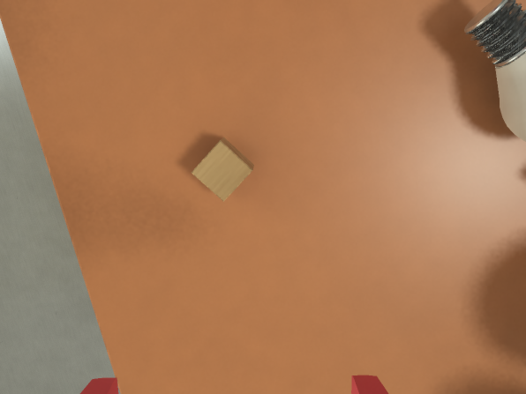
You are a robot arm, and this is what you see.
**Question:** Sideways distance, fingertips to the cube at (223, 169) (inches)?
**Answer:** 0.4 in to the left

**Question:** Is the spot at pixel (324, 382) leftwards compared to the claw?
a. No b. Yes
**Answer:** a

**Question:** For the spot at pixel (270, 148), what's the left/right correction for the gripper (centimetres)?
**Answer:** 1.5 cm to the right

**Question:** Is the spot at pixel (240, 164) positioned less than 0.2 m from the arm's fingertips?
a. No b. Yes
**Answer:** b

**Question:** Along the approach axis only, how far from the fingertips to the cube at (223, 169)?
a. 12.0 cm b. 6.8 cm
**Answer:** a

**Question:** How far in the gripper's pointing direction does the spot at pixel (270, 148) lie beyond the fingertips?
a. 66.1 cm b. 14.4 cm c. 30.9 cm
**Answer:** b

